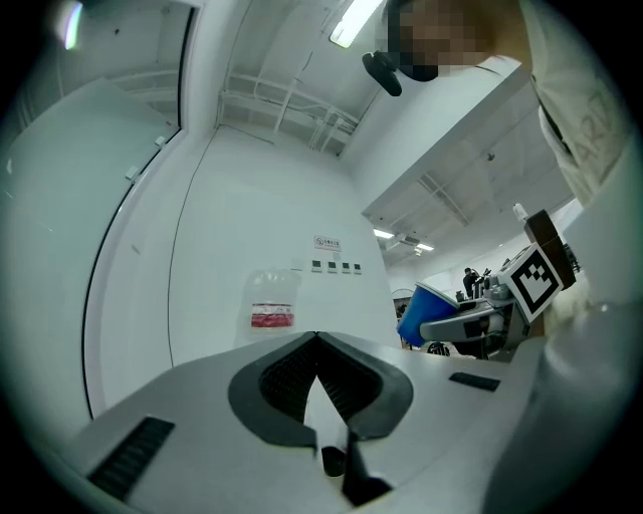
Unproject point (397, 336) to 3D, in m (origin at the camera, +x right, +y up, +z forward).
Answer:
(0.762, -0.806, 1.326)

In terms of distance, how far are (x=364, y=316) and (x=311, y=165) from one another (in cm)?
189.5

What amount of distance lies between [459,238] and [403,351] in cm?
709.2

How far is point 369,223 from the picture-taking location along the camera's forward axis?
188.4 centimetres

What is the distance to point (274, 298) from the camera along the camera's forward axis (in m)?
0.678

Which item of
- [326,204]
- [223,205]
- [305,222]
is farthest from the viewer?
[326,204]

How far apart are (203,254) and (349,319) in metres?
1.137

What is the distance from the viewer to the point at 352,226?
5.440 feet

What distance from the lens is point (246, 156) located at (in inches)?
52.45

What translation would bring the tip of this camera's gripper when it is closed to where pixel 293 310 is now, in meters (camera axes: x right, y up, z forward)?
(-0.153, -0.231, 0.655)

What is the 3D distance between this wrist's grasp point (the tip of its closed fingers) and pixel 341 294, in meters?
1.130

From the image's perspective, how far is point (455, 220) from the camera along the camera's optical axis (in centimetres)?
443.0

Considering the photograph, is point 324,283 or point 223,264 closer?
point 223,264

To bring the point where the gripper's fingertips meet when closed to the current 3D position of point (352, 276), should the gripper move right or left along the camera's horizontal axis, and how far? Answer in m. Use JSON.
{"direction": "right", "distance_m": 0.269}

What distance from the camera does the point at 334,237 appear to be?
1.436m

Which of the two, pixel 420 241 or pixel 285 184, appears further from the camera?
pixel 420 241

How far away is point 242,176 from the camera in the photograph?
3.957ft

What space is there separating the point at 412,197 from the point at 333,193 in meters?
2.860

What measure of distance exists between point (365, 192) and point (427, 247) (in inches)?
194.44

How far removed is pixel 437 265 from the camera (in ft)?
17.257

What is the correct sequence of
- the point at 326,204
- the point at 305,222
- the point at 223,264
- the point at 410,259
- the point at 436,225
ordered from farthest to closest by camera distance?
the point at 410,259 > the point at 436,225 > the point at 326,204 > the point at 305,222 > the point at 223,264

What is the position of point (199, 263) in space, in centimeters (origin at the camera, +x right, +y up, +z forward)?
(-74.6, -4.1, 78.1)

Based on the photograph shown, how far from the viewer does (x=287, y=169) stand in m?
1.549

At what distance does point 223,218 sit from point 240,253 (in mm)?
310

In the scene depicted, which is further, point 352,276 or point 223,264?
point 352,276

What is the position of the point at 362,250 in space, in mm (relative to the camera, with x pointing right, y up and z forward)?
(432, 67, 1572)

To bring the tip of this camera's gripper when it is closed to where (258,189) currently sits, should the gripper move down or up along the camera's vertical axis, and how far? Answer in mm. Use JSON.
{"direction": "up", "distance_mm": 661}
